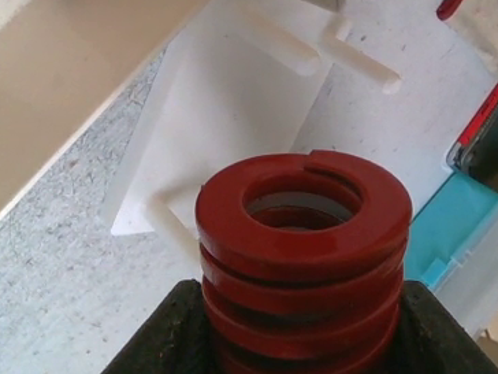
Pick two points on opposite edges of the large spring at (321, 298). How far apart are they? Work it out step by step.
Real size ≈ 2.8 cm
Opposite edges: (204, 298), (398, 298)
Size in pixels = 398 - 204 = 194 px
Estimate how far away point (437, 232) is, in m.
0.644
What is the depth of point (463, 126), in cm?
62.5
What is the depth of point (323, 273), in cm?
6.9
